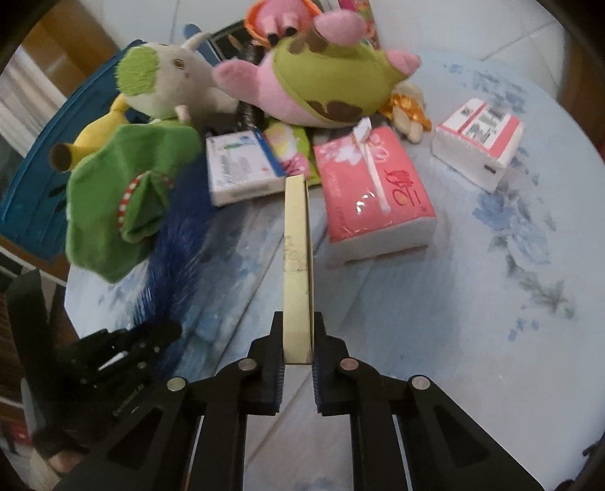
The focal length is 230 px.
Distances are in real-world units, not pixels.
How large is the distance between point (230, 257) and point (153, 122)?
9.03 inches

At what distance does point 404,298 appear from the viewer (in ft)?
0.596

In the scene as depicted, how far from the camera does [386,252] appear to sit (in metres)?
0.195

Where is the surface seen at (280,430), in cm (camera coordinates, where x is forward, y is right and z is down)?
(16.8, -1.6, 15.5)

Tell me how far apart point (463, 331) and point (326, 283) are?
132 millimetres

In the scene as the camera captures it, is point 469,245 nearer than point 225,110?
Yes

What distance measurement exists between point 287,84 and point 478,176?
0.223m

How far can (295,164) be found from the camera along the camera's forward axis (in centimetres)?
24.2

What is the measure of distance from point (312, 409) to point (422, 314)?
0.124m

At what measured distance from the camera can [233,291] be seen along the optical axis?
238mm

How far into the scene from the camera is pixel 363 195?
170 mm

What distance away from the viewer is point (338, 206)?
0.178 m

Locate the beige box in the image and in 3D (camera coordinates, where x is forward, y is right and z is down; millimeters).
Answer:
(297, 246), at (103, 0, -5)

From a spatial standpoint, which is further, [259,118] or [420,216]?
[259,118]

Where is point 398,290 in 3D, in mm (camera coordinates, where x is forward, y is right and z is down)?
(186, 86, 28)

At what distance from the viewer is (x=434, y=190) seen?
0.208 m

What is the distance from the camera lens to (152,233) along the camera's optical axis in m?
0.273

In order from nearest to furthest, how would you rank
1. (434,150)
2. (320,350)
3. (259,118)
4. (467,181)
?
1. (320,350)
2. (467,181)
3. (434,150)
4. (259,118)
